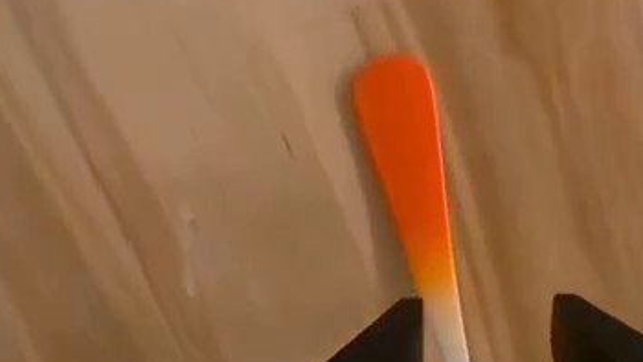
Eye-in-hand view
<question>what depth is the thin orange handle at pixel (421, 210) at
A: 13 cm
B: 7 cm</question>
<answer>A</answer>
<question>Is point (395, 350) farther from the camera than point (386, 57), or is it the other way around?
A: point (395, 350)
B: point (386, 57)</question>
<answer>B</answer>
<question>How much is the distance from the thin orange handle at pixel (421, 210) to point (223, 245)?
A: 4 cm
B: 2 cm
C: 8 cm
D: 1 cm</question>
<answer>A</answer>
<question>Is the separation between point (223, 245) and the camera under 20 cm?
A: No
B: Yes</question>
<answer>B</answer>
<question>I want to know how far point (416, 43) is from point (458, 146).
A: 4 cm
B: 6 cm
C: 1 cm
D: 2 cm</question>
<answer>D</answer>
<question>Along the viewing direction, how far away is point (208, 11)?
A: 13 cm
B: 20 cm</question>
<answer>A</answer>
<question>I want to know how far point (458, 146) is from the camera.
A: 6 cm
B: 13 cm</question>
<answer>B</answer>
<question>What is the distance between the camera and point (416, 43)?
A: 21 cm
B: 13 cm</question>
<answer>B</answer>
